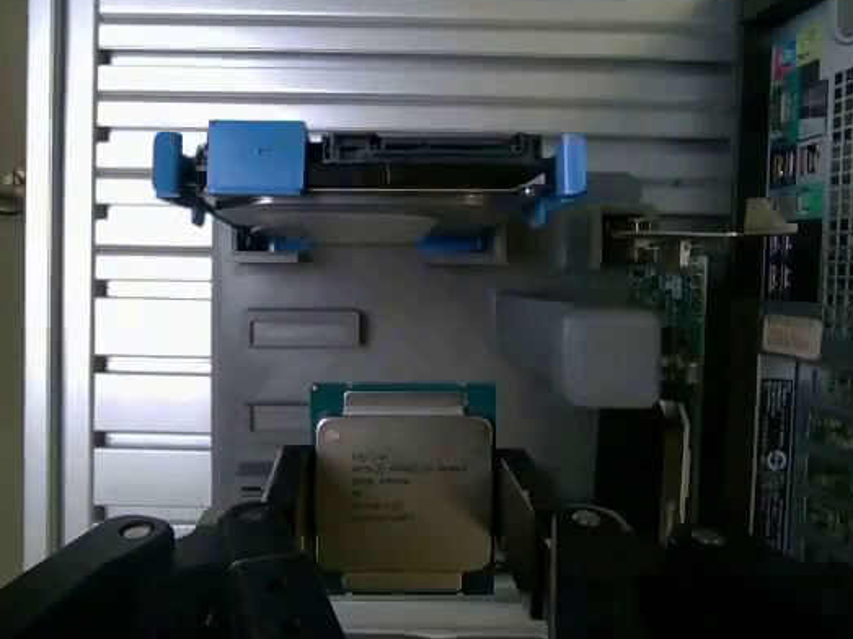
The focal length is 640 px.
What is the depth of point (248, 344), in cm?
31.1
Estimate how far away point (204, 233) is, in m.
0.33
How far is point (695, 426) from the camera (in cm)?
25.0
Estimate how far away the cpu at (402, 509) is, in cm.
14.0
